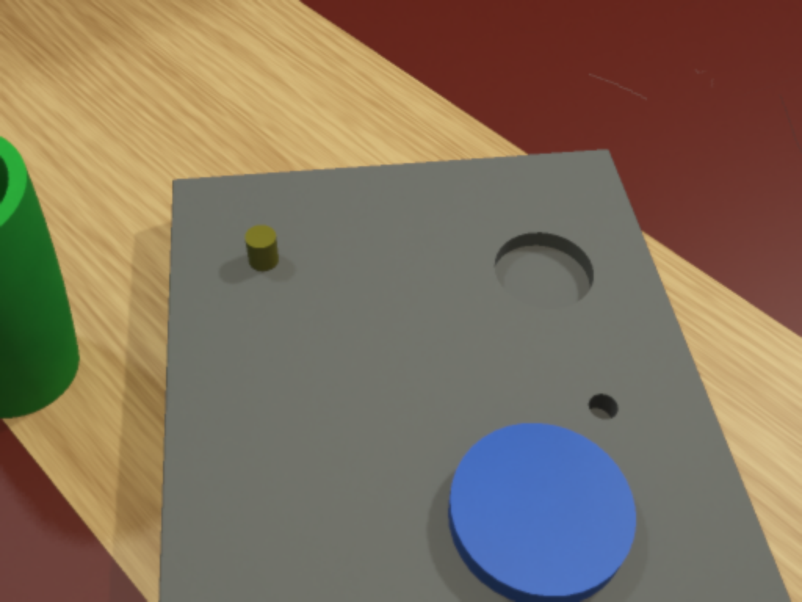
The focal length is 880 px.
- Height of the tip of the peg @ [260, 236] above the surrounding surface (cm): 1.1
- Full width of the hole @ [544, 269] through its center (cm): 3.1
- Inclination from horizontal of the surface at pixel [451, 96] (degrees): 1
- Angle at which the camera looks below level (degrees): 52
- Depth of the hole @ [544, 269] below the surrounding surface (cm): 0.7
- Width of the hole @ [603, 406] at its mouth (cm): 0.8
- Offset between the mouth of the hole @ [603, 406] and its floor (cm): 0.8
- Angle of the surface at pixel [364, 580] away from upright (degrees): 90
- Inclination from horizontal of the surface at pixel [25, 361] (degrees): 84
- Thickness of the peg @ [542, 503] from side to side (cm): 4.6
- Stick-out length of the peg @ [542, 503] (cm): 0.8
